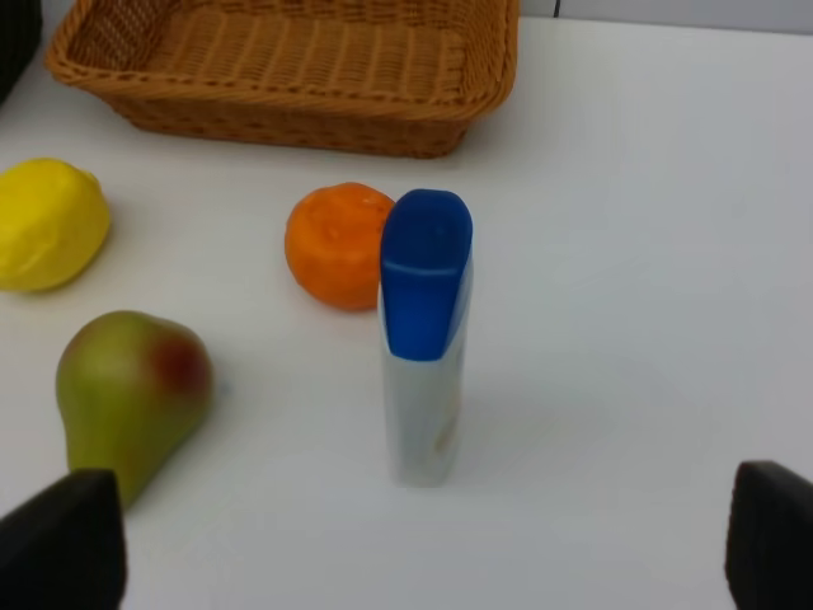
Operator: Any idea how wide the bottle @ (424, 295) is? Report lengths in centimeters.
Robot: 3.1 cm
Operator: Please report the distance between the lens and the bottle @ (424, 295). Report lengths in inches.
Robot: 10.4 in
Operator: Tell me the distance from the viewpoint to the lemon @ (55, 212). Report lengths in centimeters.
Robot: 43.0 cm
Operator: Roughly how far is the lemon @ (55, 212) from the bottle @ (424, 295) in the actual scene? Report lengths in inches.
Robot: 10.5 in
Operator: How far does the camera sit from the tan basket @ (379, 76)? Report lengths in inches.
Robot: 22.0 in
